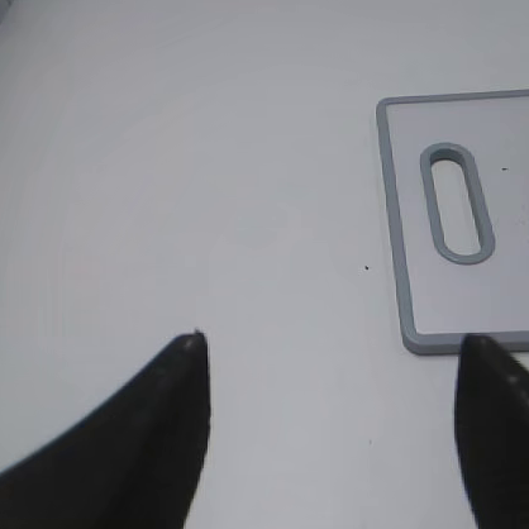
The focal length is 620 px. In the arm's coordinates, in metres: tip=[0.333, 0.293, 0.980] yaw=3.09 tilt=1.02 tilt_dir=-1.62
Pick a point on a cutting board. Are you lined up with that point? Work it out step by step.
Cutting board: pixel (401, 248)
Spot straight below the gripper: below the image
Offset right in the image ≈ 0.048 m
Offset up in the image ≈ 0.188 m
Image right, in the arm's axes = (cos(yaw), sin(yaw)) = (cos(3.09), sin(3.09)) = (-0.999, 0.052)
Image up, in the arm's axes = (-sin(yaw), cos(yaw)) = (-0.052, -0.999)
Move = offset right × image right + offset up × image up = 0.048 × (-0.999, 0.052) + 0.188 × (-0.052, -0.999) = (-0.058, -0.185) m
New position = tip + move = (0.333, 0.293) + (-0.058, -0.185) = (0.275, 0.108) m
Length of the move = √((-0.058)² + (-0.185)²) = 0.194 m
Lined up (within 0.02 m)? 0.194 ≥ 0.02, so no
